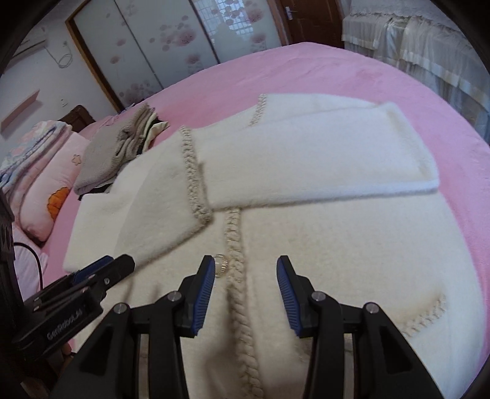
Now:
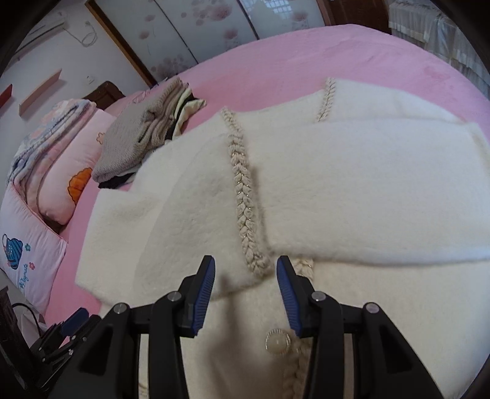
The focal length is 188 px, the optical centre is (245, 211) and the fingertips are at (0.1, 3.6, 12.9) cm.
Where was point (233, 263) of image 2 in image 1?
[184, 216]
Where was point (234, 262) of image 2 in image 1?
[185, 216]
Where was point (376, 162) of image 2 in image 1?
[287, 145]
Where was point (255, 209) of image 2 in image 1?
[199, 181]
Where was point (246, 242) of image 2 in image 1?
[193, 200]
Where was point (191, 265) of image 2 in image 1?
[158, 225]
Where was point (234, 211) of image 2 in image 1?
[185, 185]
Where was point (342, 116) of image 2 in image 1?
[268, 120]
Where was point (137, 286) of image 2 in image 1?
[117, 251]
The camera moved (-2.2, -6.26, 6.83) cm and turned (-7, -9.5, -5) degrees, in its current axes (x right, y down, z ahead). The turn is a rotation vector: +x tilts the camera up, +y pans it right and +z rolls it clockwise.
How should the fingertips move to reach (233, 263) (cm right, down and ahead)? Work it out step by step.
Match in image 1: (184, 216)
Lens distortion: small
Without the rotation = (184, 216) rotated by (7, 9.5, 5) degrees = (218, 189)
Disparity in y = 189 − 263 = -74 px
Pixels from centre = 189 − 211 = -22 px
Depth = (focal length × move down − pixels from centre × move ahead) / disparity = (188 × (-6.26) − (-22) × 6.83) / (-74) = (-1176.88 − (-150.26)) / (-74) = -1026.62 / (-74) = 13.9 cm
Right of the camera = (x − centre x) × depth / focal length = (233 − 245) × 13.9 / 188 = -0.9 cm
Down from the camera = (y − centre y) × depth / focal length = (263 − 211) × 13.9 / 188 = 3.8 cm
From the fingertips = (right, down, depth) − fingertips = (-0.9, 3.8, 13.9) − (0.1, 3.6, 12.9) = (-1.0, 0.2, 1.0) cm
Would closing now pinch that exact spot? maybe
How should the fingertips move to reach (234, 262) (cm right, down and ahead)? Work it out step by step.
Match in image 1: (185, 216)
Lens distortion: small
Without the rotation = (185, 216) rotated by (7, 9.5, 5) degrees = (218, 189)
Disparity in y = 189 − 262 = -73 px
Pixels from centre = 189 − 211 = -22 px
Depth = (focal length × move down − pixels from centre × move ahead) / disparity = (188 × (-6.26) − (-22) × 6.83) / (-73) = (-1176.88 − (-150.26)) / (-73) = -1026.62 / (-73) = 14.1 cm
Right of the camera ≈ -0.9 cm
Down from the camera ≈ 4.0 cm
From the fingertips = (right, down, depth) − fingertips = (-0.9, 4.0, 14.1) − (0.1, 3.6, 12.9) = (-1.0, 0.4, 1.2) cm
Would closing now pinch that exact spot? maybe
